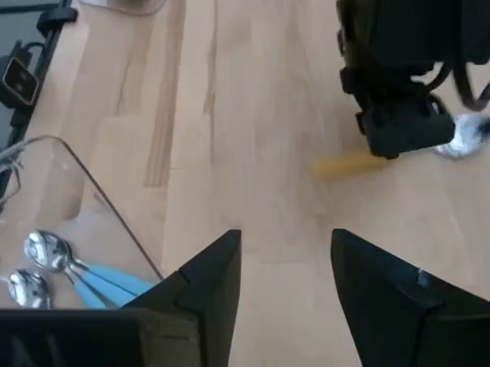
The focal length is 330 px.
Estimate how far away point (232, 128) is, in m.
0.377
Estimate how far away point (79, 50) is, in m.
0.458
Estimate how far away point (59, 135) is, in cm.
39.2
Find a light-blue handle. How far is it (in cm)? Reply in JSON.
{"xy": [135, 283], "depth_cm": 29.8}
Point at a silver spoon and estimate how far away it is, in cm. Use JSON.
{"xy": [26, 281], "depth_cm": 30.2}
